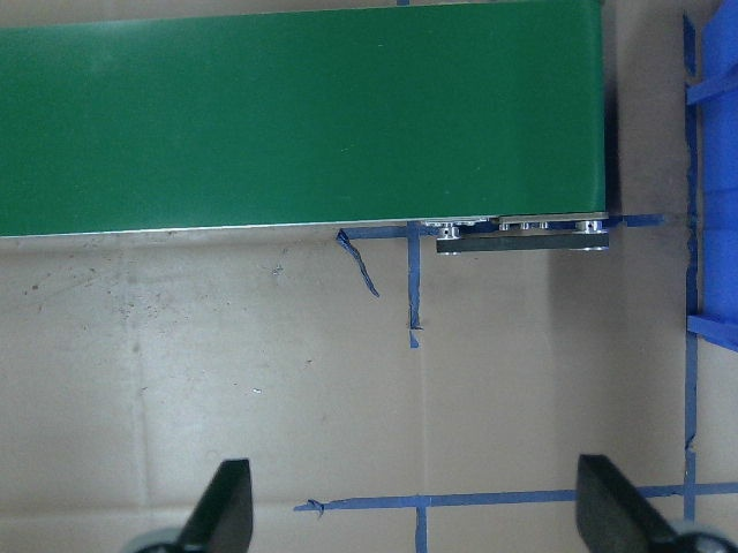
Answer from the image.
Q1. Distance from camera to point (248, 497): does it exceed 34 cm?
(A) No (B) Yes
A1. A

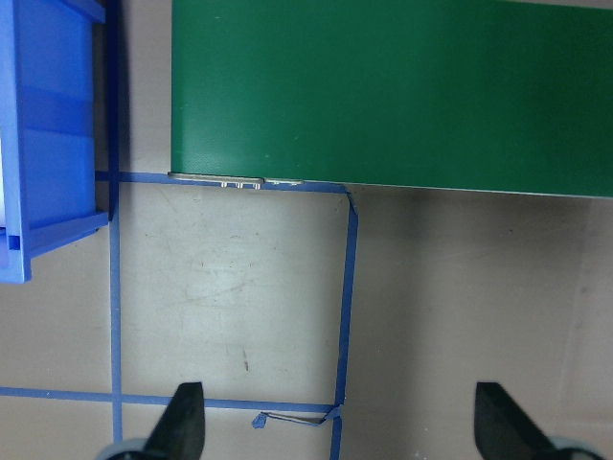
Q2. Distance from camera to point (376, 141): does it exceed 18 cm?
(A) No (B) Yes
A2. B

